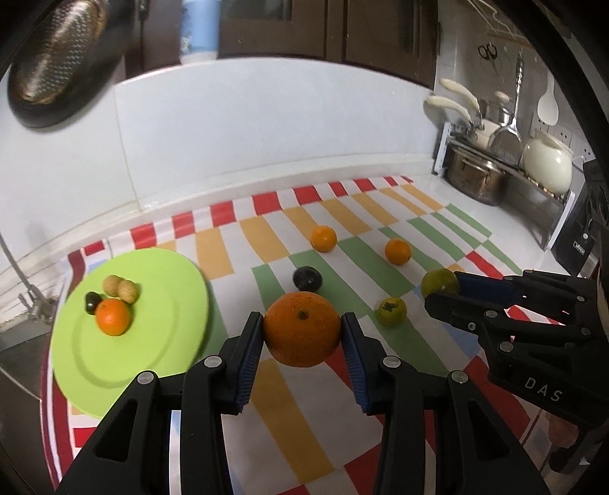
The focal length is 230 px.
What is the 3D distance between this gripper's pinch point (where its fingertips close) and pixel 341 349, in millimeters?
86

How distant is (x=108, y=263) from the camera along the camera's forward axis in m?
0.238

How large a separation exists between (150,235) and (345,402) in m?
0.335

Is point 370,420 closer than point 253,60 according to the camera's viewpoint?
Yes

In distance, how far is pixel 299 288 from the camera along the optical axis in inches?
9.27

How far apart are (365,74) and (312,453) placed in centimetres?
53.6

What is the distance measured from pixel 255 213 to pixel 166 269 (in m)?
0.171

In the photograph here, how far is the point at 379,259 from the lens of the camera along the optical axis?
28.7cm

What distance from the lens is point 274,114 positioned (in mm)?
314

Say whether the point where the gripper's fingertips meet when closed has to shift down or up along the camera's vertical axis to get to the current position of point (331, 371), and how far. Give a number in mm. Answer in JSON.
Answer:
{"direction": "down", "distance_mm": 60}

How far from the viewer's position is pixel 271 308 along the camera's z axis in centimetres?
11.5

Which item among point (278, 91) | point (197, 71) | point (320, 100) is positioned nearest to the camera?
point (197, 71)

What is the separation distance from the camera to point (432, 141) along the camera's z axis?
0.521 m

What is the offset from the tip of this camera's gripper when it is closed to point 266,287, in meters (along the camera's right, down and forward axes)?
(-0.037, -0.004, 0.118)

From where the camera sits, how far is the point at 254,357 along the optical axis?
9.6 cm

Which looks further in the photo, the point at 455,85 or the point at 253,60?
the point at 455,85

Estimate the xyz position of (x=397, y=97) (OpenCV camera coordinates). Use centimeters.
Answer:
(20.7, -34.9, 38.6)

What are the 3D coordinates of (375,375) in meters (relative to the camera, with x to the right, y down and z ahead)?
(0.027, 0.043, 0.075)

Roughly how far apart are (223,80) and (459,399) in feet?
1.266

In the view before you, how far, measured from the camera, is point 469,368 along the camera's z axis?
0.552 feet

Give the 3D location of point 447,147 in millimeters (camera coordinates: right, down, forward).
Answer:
(400, -304, 499)

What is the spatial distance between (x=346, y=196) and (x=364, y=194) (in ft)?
0.128

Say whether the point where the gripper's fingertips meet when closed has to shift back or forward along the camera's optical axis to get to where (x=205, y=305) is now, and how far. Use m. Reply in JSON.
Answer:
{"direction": "forward", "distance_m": 0.072}

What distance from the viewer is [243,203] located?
1.184ft

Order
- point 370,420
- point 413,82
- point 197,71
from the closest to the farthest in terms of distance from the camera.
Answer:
1. point 370,420
2. point 197,71
3. point 413,82

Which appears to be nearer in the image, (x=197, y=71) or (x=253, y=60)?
(x=197, y=71)

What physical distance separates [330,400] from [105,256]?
366 millimetres
